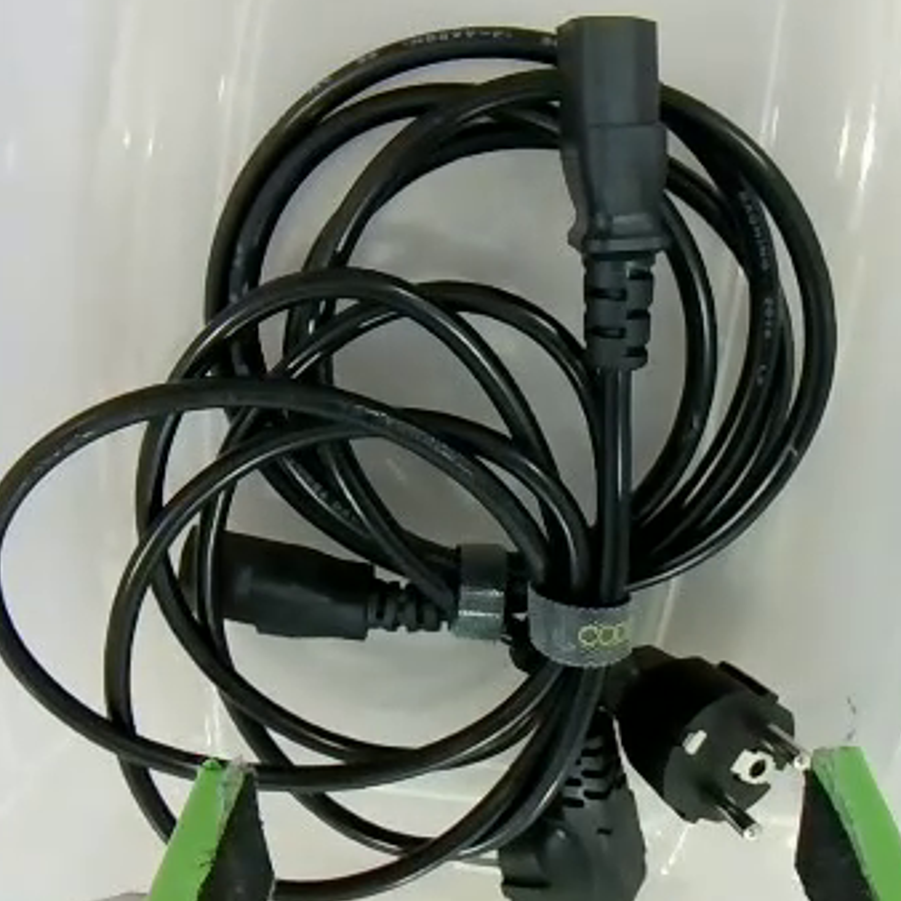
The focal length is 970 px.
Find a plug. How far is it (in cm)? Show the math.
Location: (705, 731)
Endpoints: (660, 794), (739, 670)
Apparent span = sqrt((739 - 660)^2 + (794 - 670)^2) = 147 px
Real span: about 3.4 cm
Depth = focal length * real span / apparent span = 970 * 3.4 / 147 = 22.4 cm
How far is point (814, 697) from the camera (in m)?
0.272
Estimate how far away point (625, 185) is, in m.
0.157
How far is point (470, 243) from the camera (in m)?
0.212
